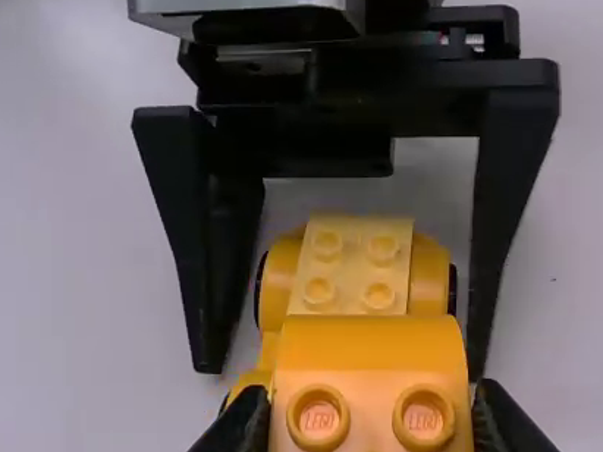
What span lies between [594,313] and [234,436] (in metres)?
0.149

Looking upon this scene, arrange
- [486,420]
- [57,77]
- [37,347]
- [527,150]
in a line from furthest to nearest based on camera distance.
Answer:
[57,77], [37,347], [527,150], [486,420]

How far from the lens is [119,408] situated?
7.16 inches

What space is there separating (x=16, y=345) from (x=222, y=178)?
0.089 metres

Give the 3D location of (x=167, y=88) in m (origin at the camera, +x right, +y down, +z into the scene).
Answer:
(-0.063, -0.066, 0.283)

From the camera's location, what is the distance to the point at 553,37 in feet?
0.928

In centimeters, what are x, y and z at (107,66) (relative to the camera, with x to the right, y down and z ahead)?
(-9.7, -8.0, 29.9)

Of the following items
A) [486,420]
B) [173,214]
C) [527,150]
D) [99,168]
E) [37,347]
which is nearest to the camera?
[486,420]

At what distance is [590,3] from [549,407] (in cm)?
24.2

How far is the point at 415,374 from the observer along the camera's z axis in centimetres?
9.0

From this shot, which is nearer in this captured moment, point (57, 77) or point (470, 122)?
point (470, 122)

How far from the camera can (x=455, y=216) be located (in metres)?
0.215

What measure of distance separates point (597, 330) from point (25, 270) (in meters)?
0.200

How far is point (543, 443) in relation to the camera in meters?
0.069

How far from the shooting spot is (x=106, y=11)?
0.335 m

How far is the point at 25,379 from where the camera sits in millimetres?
192

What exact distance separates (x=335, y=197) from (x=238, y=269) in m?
0.054

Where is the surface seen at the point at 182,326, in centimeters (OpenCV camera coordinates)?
(-3.9, 3.3, 19.8)

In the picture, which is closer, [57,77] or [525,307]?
[525,307]

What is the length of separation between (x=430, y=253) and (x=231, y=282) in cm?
6.5

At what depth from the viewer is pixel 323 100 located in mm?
156

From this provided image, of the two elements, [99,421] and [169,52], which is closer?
[99,421]

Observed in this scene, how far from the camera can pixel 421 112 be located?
0.158 metres
